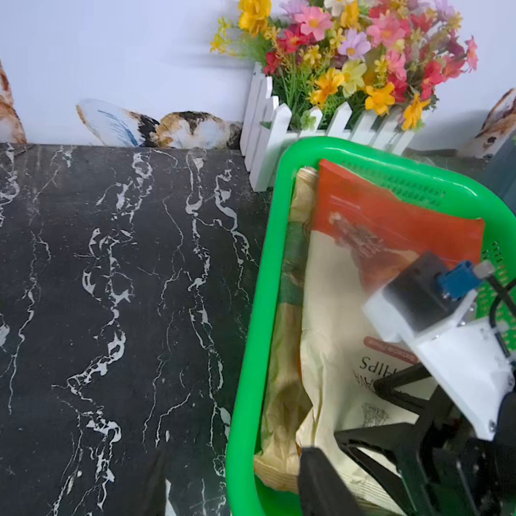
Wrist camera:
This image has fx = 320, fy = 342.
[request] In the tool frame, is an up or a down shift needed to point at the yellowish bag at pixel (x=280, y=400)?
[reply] down
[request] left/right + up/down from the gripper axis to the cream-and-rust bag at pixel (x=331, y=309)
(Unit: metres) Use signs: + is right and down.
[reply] (0.081, 0.059)
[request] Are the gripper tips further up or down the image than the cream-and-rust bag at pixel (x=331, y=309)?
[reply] down
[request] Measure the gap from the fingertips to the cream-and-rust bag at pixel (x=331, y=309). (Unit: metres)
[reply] 0.205
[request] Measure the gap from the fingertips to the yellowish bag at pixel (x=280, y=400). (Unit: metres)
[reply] 0.172
